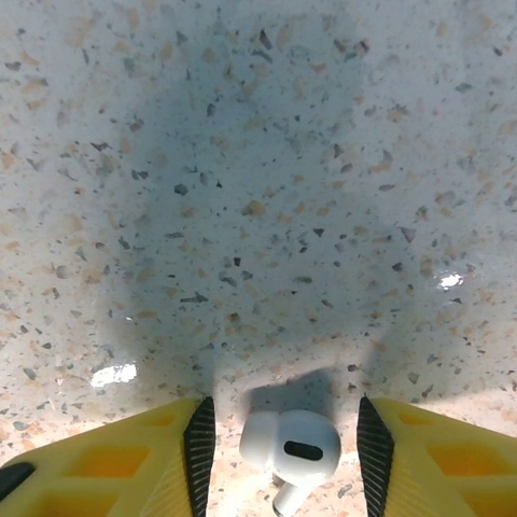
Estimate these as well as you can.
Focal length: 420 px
Your fingertips get to the white earbud located at (291, 444) if you move the hand 0.1 cm right, 0.0 cm down and 0.6 cm back.
